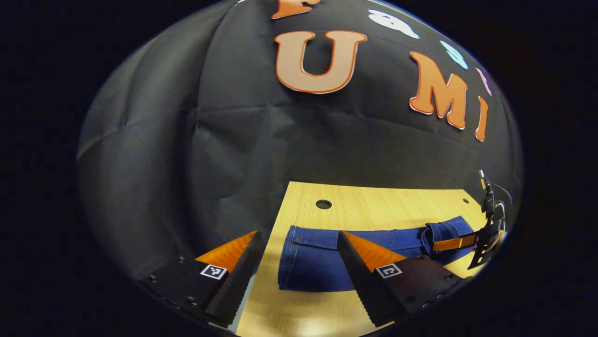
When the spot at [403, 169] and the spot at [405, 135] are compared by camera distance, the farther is the spot at [403, 169].
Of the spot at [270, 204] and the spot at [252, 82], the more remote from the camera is the spot at [270, 204].
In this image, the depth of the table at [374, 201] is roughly 514 millimetres.
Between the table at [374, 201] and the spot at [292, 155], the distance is 375 millimetres.
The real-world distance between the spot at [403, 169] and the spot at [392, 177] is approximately 63 millimetres.
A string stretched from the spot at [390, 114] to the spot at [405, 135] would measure 116 millimetres.
